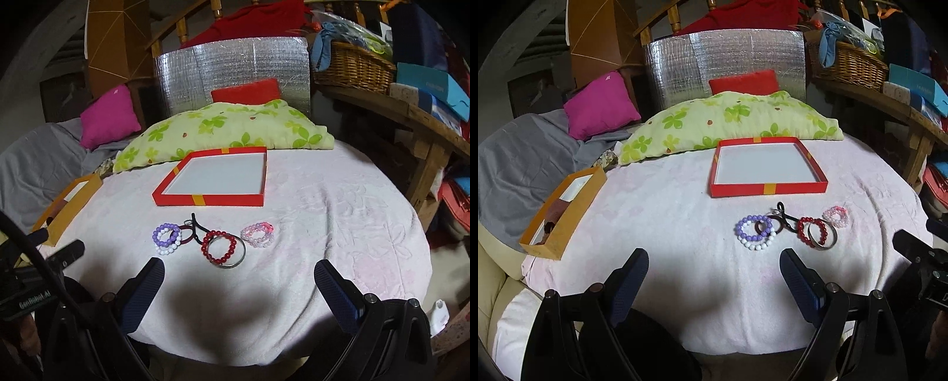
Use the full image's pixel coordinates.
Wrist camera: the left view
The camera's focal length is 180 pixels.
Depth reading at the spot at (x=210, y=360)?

The depth of the spot at (x=210, y=360) is 0.178 meters.

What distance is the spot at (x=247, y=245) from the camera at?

Relative to the camera, the spot at (x=247, y=245) sits at a depth of 0.300 meters.

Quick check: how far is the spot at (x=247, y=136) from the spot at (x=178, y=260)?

A straight line from the spot at (x=247, y=136) to the spot at (x=178, y=260) would be 0.464 meters long.

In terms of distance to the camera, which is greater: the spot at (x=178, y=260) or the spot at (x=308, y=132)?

Between the spot at (x=178, y=260) and the spot at (x=308, y=132), the one lying at greater depth is the spot at (x=308, y=132).

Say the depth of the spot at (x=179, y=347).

From the viewpoint of this photo, the spot at (x=179, y=347) is 0.189 meters away.

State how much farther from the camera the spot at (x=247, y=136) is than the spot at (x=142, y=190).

The additional distance from the camera to the spot at (x=247, y=136), beyond the spot at (x=142, y=190), is 0.090 meters.

